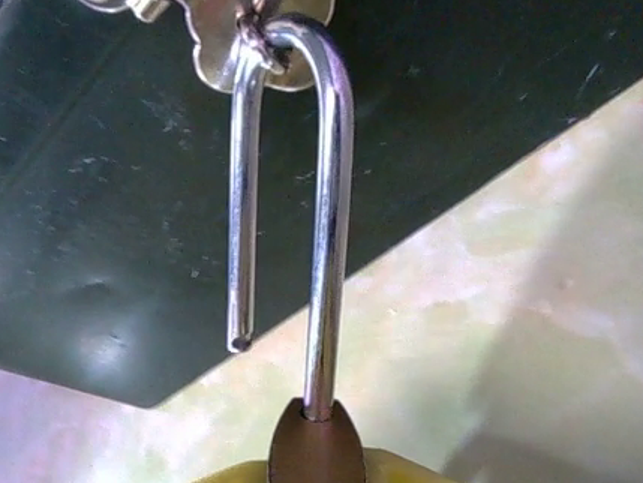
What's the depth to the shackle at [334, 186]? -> Estimated at 0.079 m.
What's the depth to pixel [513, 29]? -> Estimated at 0.096 m.
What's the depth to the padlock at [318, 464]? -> Estimated at 0.079 m.
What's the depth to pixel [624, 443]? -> Estimated at 0.082 m.
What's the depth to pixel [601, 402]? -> Estimated at 0.087 m.
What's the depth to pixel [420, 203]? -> Estimated at 0.122 m.
